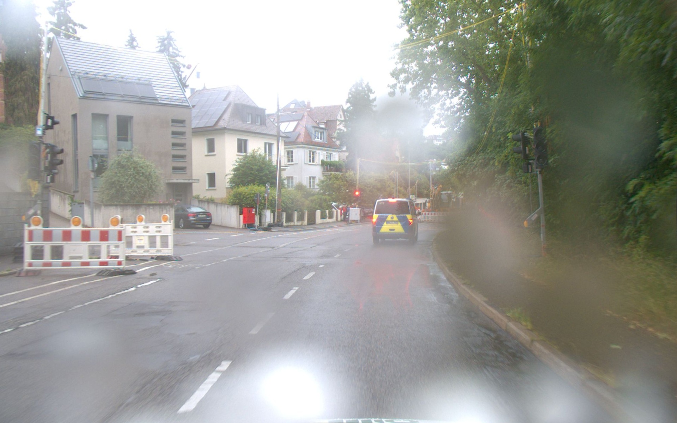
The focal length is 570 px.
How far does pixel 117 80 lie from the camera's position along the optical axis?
4050cm

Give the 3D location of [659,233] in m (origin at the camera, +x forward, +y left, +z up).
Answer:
(10.83, -6.01, -0.47)

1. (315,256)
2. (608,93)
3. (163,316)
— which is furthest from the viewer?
(315,256)

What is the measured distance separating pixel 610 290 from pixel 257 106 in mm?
51132

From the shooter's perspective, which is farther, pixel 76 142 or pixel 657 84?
pixel 76 142

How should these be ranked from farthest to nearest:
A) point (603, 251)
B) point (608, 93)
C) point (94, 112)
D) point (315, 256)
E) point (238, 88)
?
point (238, 88) > point (94, 112) > point (315, 256) > point (603, 251) > point (608, 93)

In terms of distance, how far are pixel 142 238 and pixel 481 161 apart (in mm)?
12029

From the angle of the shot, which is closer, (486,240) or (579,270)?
(579,270)

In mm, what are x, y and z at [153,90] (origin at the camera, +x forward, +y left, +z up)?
(41739, 14005, 8257)

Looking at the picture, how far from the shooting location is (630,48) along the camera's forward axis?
25.2 ft

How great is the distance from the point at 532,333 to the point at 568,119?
539 centimetres

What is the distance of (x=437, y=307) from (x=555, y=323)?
6.98 feet

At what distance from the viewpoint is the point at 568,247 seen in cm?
1203

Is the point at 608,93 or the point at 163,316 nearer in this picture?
the point at 163,316

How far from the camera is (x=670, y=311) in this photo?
6747 mm

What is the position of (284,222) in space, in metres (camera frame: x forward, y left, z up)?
(42.57, 4.49, -1.05)

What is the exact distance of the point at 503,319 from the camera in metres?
7.59

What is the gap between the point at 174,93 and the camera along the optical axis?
140 ft

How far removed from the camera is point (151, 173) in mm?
36113

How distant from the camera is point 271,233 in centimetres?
3198

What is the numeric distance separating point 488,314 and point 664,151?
3.12 metres

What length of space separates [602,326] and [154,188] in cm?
3313

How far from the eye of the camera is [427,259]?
17.7 metres
